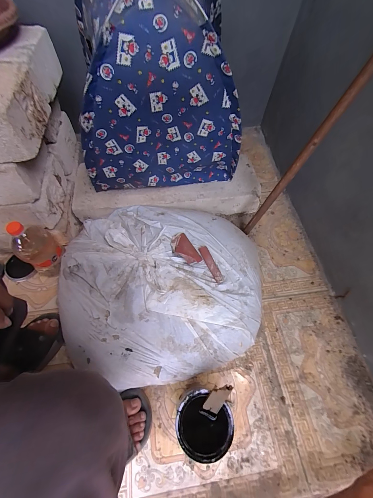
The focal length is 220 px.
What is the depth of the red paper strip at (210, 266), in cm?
54.7
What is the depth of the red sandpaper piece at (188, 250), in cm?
56.1
